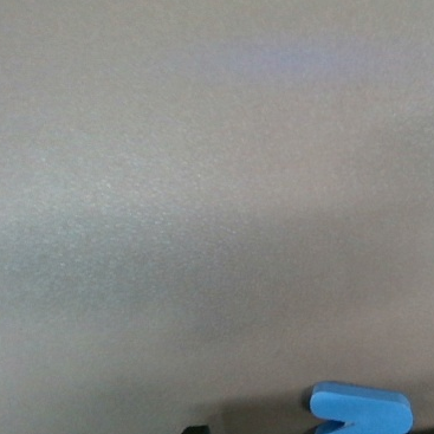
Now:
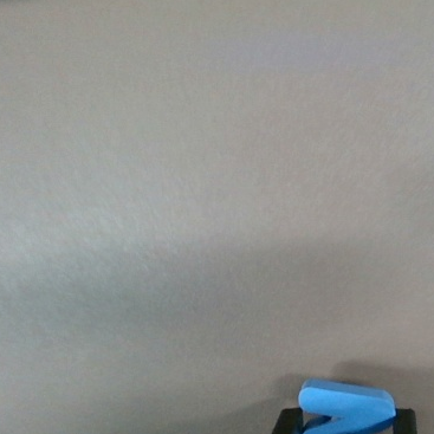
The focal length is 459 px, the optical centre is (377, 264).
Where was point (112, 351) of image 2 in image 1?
[69, 289]
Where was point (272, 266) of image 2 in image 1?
[264, 181]
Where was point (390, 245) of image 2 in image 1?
[413, 153]
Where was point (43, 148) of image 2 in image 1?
out of view
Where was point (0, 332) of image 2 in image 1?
out of view
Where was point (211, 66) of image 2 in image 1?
out of view
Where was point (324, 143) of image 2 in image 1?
[329, 19]
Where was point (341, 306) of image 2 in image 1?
[350, 232]
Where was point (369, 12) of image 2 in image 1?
out of view
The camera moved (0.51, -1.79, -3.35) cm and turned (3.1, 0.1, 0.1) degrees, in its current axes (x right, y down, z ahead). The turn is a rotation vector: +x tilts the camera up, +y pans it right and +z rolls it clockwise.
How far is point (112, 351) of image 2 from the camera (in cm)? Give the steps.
In image 1: (69, 289)
Lens distortion: too large to triangulate
Depth by eye ≈ 17.3 cm
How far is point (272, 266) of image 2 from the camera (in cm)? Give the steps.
In image 1: (264, 181)
Lens distortion: small
Corrected for the turn = (264, 181) rotated by (-3.1, -0.1, -0.1) degrees = (264, 207)
Parallax in y = 207 − 266 = -59 px
Pixels from centre = 207 − 264 = -57 px
Depth = (focal length × move down − pixels from centre × move ahead) ÷ parallax = (459 × (-1.79) − (-57) × (-3.35)) ÷ (-59) = (-821.61 − 190.95) ÷ (-59) = -1012.56 ÷ (-59) = 17.2 cm
